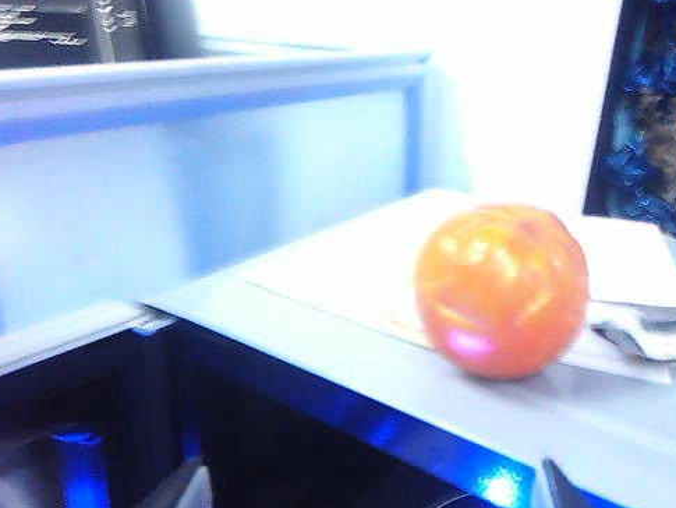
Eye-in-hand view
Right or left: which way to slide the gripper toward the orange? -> right
